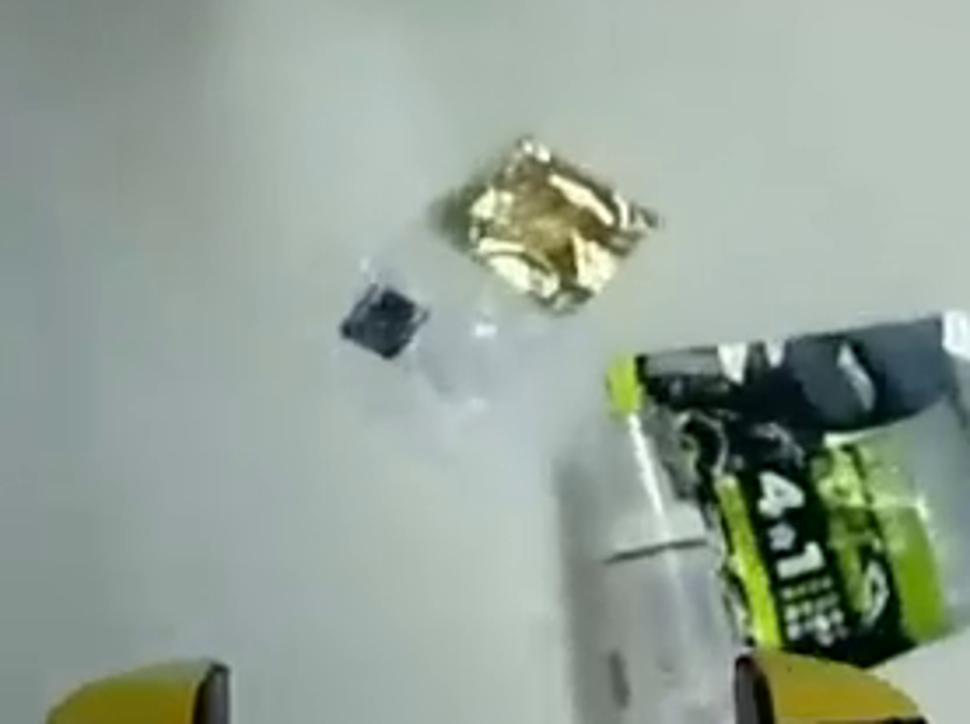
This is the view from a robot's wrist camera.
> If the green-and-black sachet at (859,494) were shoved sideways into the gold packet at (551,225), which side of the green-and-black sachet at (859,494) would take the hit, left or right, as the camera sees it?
left
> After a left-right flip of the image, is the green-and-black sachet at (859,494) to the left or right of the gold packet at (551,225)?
left
